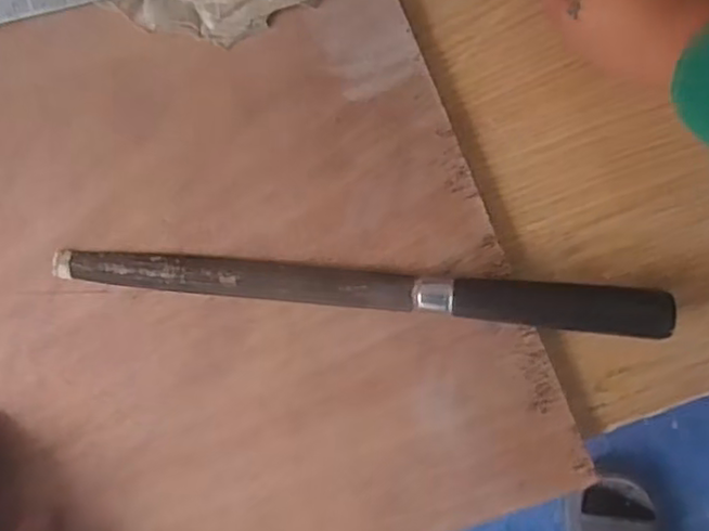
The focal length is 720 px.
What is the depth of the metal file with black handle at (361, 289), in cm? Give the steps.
Endpoints: (52, 262), (675, 317)
Physical span ≈ 33.1 cm
Apparent span = √((675 - 52)² + (317 - 262)²) = 625 px
Distance from the camera = focal length · physical span / apparent span = 720 · 33.1 / 625 = 38.1 cm
